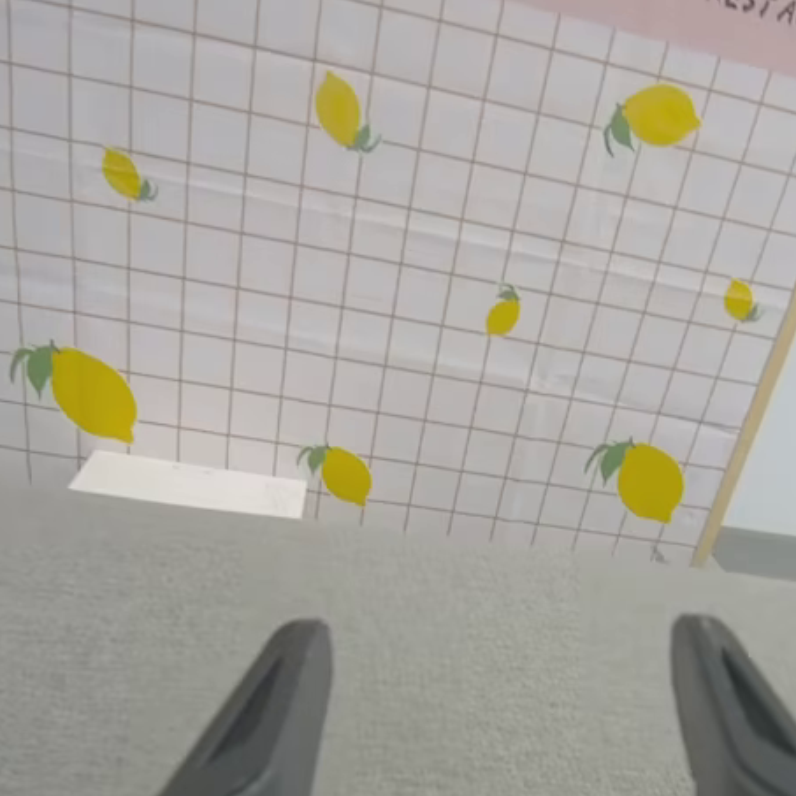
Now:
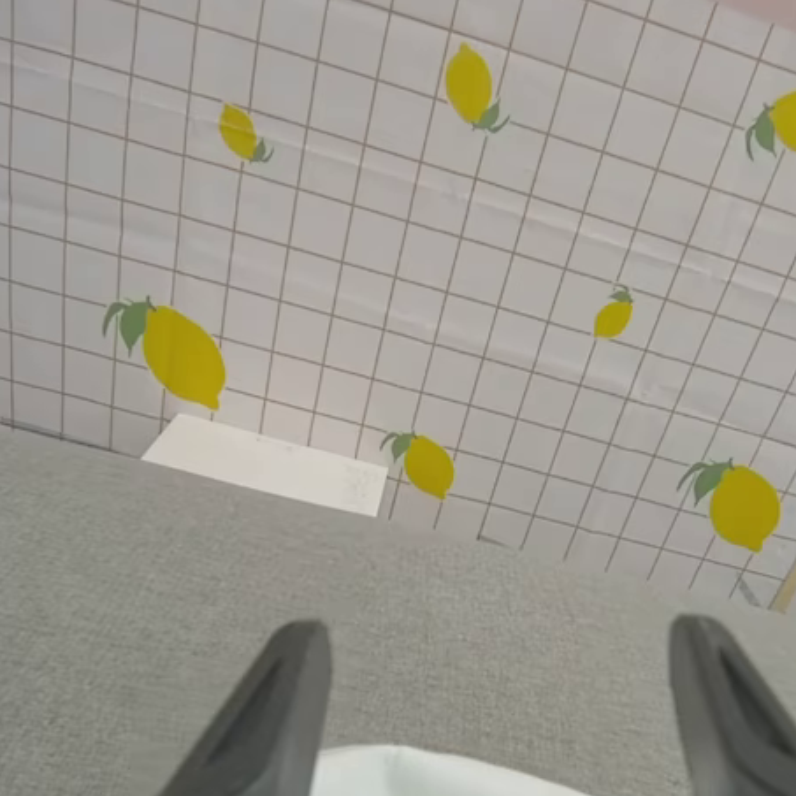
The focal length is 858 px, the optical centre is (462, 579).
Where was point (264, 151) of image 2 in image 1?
[149, 190]
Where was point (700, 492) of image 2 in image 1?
[606, 472]
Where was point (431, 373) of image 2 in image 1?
[337, 386]
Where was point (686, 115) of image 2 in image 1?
[545, 120]
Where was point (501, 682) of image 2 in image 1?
[399, 639]
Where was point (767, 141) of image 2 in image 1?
[623, 138]
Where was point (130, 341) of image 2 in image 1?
[39, 385]
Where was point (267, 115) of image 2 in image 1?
[148, 155]
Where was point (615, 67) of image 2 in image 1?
[473, 82]
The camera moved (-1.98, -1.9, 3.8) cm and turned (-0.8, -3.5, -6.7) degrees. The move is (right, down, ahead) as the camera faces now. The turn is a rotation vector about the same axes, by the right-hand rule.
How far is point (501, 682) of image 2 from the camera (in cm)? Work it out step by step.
In image 1: (399, 639)
Lens distortion: small
With the camera's turn undone = (399, 639) rotated by (0.8, 3.5, 6.7) degrees = (446, 622)
Disparity in y = 622 - 682 = -60 px
Pixels from centre = 622 - 579 = 43 px
Depth = (focal length * move down - pixels from centre * move ahead) / disparity = (858 * (-1.9) - 43 * 3.8) / (-60) = (-1630.2 - 163.4) / (-60) = -1793.6 / (-60) = 29.9 cm
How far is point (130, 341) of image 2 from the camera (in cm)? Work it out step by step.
In image 1: (39, 385)
Lens distortion: small
With the camera's turn undone = (39, 385) rotated by (0.8, 3.5, 6.7) degrees = (126, 334)
Disparity in y = 334 - 341 = -7 px, too small to triangulate
Depth ~ 82.0 cm
